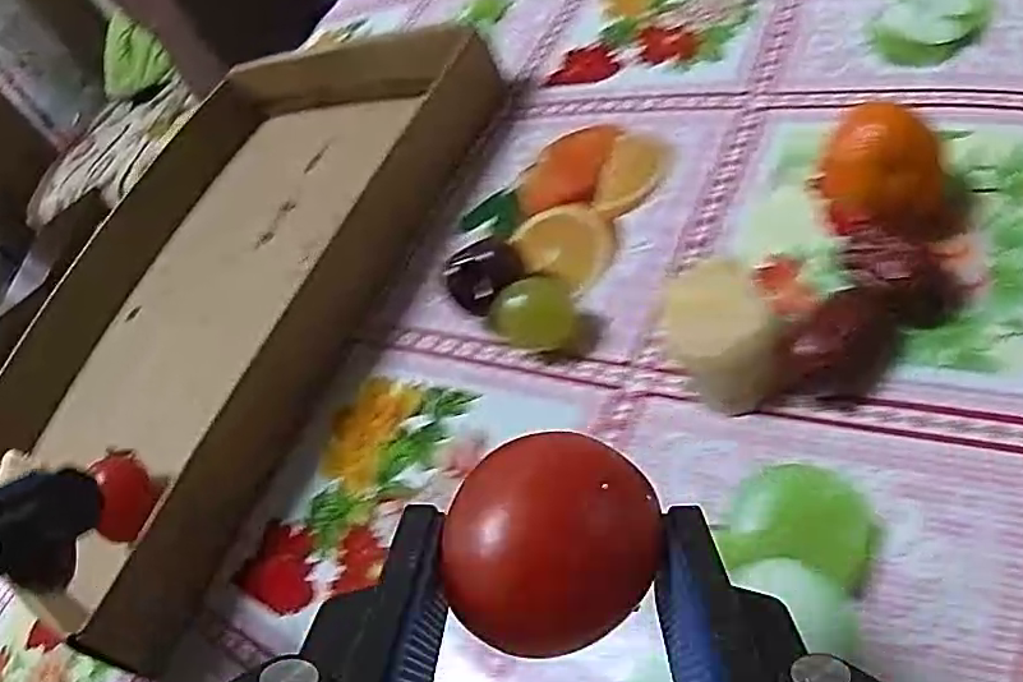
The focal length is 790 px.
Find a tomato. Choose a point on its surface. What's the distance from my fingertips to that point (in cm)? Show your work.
Where the fingertips would meet: pixel (552, 542), depth ≈ 12.9 cm
Tomato: pixel (551, 533), depth ≈ 10.3 cm
Ahead = object depth − fingertip depth = 10.3 − 12.9 = -2.6 cm
Right of the fingertips ≈ 0.0 cm
Down from the fingertips ≈ -0.9 cm
Straight-line distance = √(ahead² + right² + down²) = √((-2.6)² + 0.0² + (-0.9)²) = 2.8 cm
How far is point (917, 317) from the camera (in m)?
0.191
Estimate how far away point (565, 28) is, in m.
0.373
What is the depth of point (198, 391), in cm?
30.9
